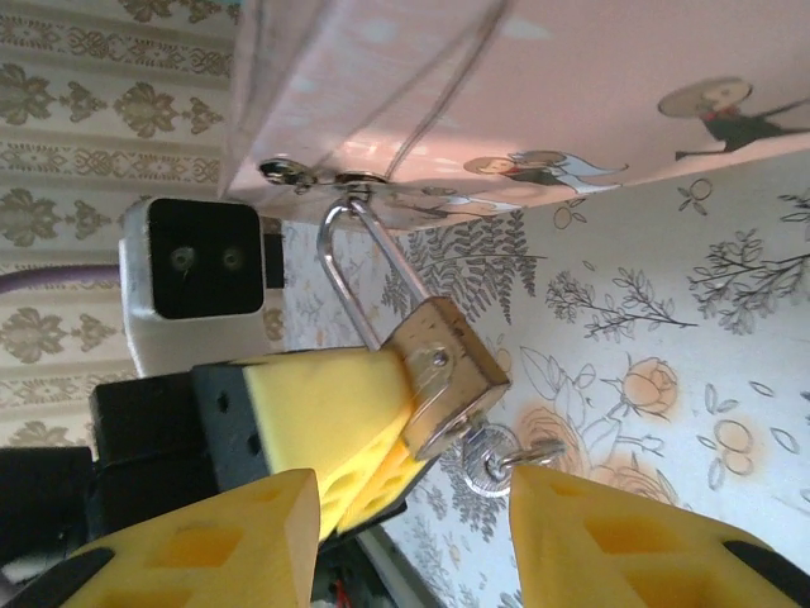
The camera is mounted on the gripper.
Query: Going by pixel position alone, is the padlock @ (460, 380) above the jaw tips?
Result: yes
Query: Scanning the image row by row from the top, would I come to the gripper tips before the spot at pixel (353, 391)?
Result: no
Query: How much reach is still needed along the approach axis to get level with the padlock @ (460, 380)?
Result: ~17mm
